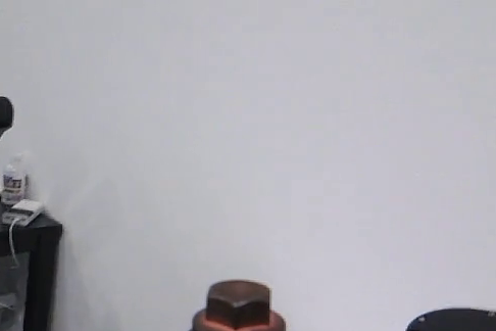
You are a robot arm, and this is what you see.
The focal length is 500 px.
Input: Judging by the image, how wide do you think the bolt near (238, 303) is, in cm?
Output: 1.3
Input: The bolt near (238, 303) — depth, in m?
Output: 0.103
